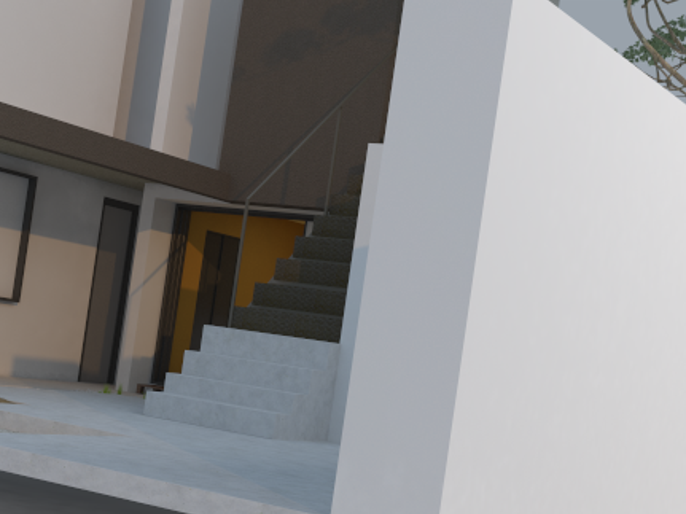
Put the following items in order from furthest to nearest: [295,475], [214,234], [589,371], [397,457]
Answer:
[214,234], [295,475], [589,371], [397,457]

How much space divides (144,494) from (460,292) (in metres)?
1.76

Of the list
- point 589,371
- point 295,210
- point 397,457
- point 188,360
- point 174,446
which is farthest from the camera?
point 295,210

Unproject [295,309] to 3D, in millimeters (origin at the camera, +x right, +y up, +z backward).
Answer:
(-381, -421, -11189)

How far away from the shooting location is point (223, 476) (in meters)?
6.75

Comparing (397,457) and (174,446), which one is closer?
(397,457)

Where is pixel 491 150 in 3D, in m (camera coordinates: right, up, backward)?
(0.58, 0.42, -5.58)

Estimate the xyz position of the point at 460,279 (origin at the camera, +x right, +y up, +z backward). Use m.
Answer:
(0.46, -0.09, -5.57)

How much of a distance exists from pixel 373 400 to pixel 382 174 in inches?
36.6

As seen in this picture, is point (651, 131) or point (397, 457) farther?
point (651, 131)

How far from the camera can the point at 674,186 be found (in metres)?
7.57

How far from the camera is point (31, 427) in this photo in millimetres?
8712

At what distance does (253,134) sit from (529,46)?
8.08 meters

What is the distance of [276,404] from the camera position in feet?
32.9

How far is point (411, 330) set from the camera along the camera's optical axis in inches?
222

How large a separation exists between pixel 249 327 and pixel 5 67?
4.39 meters

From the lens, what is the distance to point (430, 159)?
571 cm

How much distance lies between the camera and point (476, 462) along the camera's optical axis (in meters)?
5.74

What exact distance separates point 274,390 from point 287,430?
318 millimetres

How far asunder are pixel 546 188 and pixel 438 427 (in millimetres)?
1220

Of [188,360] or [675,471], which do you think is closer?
[675,471]

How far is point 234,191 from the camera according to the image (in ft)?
45.1

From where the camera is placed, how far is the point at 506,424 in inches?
235
